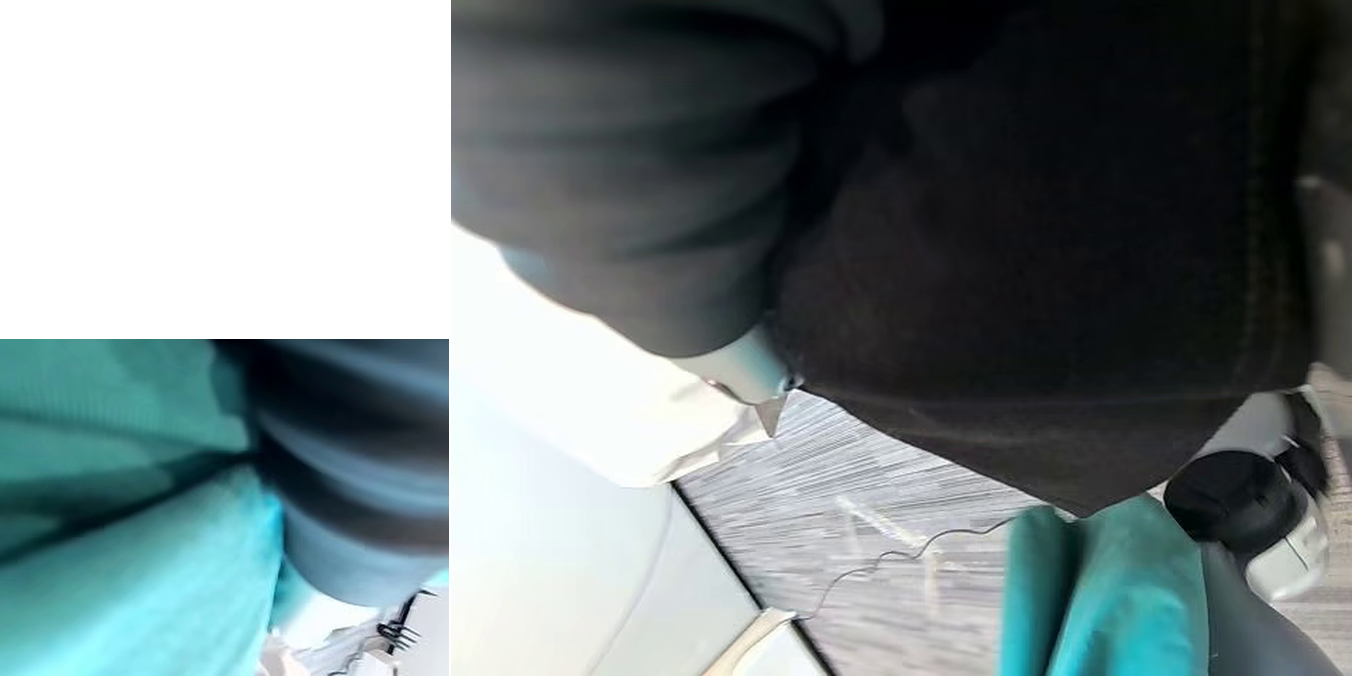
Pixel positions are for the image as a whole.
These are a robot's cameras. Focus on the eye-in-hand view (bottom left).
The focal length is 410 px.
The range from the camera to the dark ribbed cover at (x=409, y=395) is 7.4 centimetres.
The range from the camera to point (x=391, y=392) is 7.5 centimetres.
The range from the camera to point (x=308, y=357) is 7.9 centimetres.
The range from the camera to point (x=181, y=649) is 8.1 centimetres.
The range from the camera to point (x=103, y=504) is 7.0 centimetres.
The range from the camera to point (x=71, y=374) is 6.4 centimetres.
